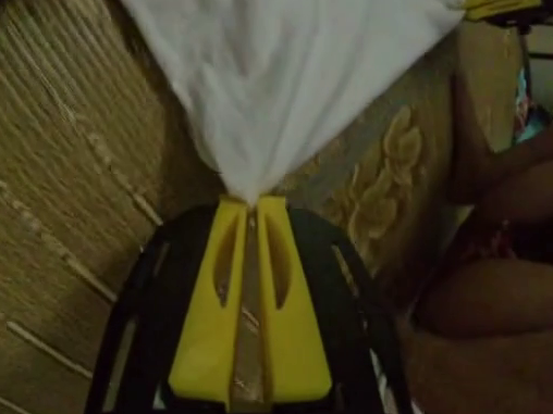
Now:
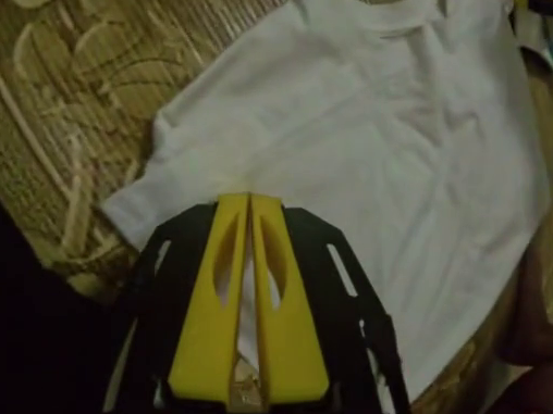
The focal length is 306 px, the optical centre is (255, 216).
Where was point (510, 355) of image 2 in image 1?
[456, 192]
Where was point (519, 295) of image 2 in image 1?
[455, 117]
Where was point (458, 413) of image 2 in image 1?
[416, 248]
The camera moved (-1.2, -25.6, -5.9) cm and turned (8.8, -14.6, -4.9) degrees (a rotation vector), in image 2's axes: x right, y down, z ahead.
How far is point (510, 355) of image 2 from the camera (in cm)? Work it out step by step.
Match in image 1: (456, 192)
Lens distortion: too large to triangulate
Depth ≈ 53.2 cm
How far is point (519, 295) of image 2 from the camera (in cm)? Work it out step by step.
Match in image 1: (455, 117)
Lens distortion: too large to triangulate
Depth ≈ 49.6 cm
